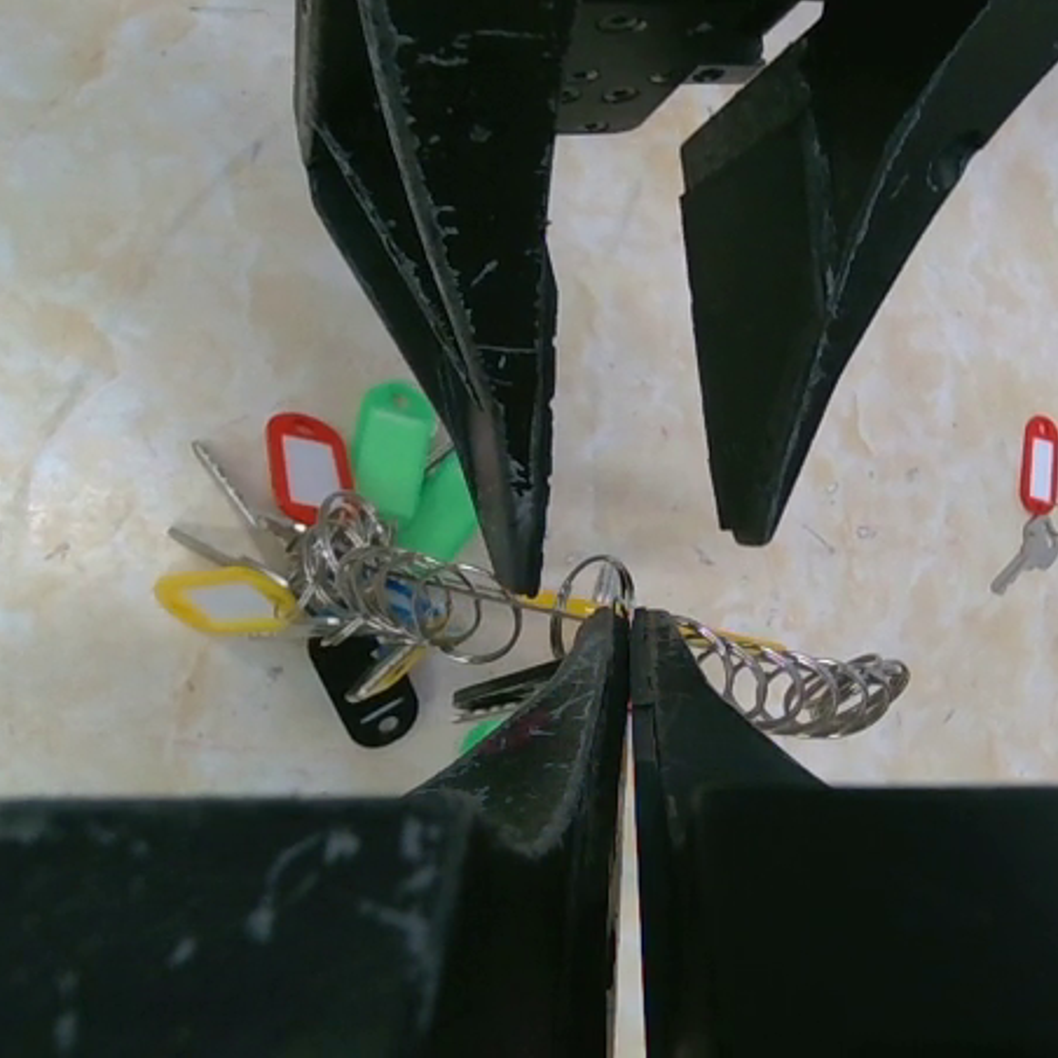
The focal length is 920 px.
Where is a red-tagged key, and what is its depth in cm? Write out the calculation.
Position in the image: (310, 455)
Edge pixels: (302, 415), (316, 515)
Size in the image = sqrt((316 - 302)**2 + (515 - 415)**2) = 101 px
Actual size ~ 2.9 cm
Depth = focal length * actual size / size in the image = 920 * 2.9 / 101 = 26.4 cm
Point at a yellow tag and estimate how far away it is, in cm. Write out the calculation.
Position in the image: (230, 600)
Edge pixels: (225, 567), (225, 633)
Size in the image = 633 - 567 = 66 px
Actual size ~ 1.8 cm
Depth = focal length * actual size / size in the image = 920 * 1.8 / 66 = 25.1 cm
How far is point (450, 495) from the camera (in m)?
0.284
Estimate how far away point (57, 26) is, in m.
0.241
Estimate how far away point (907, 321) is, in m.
0.400
